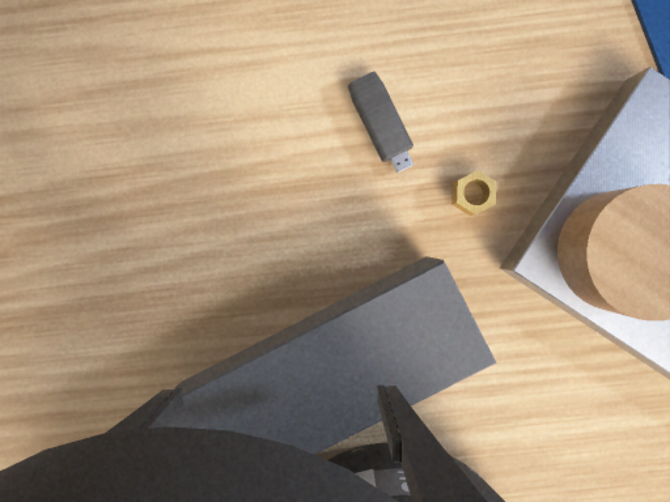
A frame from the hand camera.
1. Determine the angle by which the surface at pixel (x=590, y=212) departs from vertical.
0°
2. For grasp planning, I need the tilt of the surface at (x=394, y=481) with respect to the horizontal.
83°
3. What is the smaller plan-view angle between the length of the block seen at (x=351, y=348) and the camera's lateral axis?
27°
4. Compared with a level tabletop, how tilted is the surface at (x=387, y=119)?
1°
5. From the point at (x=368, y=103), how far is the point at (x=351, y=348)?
100 mm
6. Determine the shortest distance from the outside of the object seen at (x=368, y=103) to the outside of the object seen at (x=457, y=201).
19 mm
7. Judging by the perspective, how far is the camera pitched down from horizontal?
88°
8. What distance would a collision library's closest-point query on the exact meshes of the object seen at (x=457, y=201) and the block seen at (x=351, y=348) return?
25 mm
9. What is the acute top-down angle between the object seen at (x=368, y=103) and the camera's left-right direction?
64°
